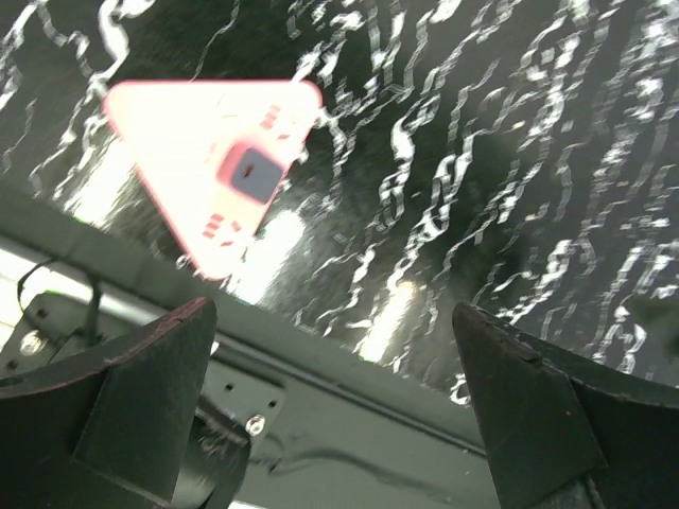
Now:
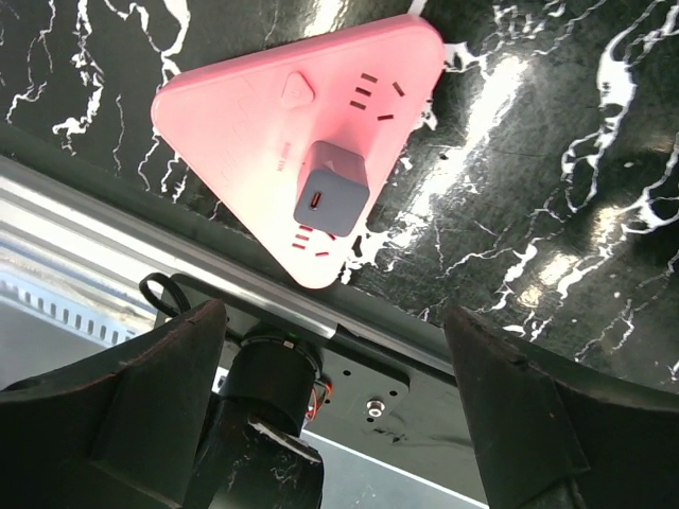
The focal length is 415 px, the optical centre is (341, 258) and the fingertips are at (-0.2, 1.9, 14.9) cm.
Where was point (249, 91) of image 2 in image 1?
[193, 98]
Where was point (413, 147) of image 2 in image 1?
[292, 172]
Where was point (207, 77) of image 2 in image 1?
[158, 83]
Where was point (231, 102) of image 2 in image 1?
[178, 103]
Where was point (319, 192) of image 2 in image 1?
[252, 164]
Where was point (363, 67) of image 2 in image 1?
[272, 100]
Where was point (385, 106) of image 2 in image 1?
[284, 129]
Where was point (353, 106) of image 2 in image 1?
[263, 125]
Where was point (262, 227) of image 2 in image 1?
[180, 212]
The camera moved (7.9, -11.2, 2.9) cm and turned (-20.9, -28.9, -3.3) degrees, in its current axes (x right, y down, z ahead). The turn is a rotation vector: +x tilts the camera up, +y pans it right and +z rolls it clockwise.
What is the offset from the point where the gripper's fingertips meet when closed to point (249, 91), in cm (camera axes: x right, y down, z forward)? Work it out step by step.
Same point in image 1: (193, 98)
Lens distortion: small
Without the rotation = (193, 98) rotated by (20.9, 28.9, 3.3) degrees = (418, -107)
Parallax in y = -107 - 91 = -198 px
Pixels from centre = -107 - 258 = -365 px
Depth = (focal length * move down - pixels from centre * move ahead) / parallax = (415 * (-11.2) - (-365) * 2.9) / (-198) = (-4648 - (-1058.5)) / (-198) = -3589.5 / (-198) = 18.1 cm
Right of the camera = (x - centre x) * depth / focal length = (249 - 341) * 18.1 / 415 = -4.0 cm
Down from the camera = (y - centre y) * depth / focal length = (91 - 258) * 18.1 / 415 = -7.3 cm
Offset = (right, down, depth) - fingertips = (-4.0, -7.3, 18.1) - (-0.2, 1.9, 14.9) = (-3.8, -9.2, 3.2) cm
Between the fingers? no
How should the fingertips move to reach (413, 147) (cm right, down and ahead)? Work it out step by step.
Same point in image 1: (292, 172)
Lens distortion: small
Without the rotation = (292, 172) rotated by (20.9, 28.9, 3.3) degrees = (535, -23)
Parallax in y = -23 - 147 = -170 px
Pixels from centre = -23 - 258 = -281 px
Depth = (focal length * move down - pixels from centre * move ahead) / parallax = (415 * (-11.2) - (-281) * 2.9) / (-170) = (-4648 - (-814.9)) / (-170) = -3833.1 / (-170) = 22.5 cm
Right of the camera = (x - centre x) * depth / focal length = (413 - 341) * 22.5 / 415 = 3.9 cm
Down from the camera = (y - centre y) * depth / focal length = (147 - 258) * 22.5 / 415 = -6.0 cm
Offset = (right, down, depth) - fingertips = (3.9, -6.0, 22.5) - (-0.2, 1.9, 14.9) = (4.1, -7.9, 7.6) cm
Between the fingers? no
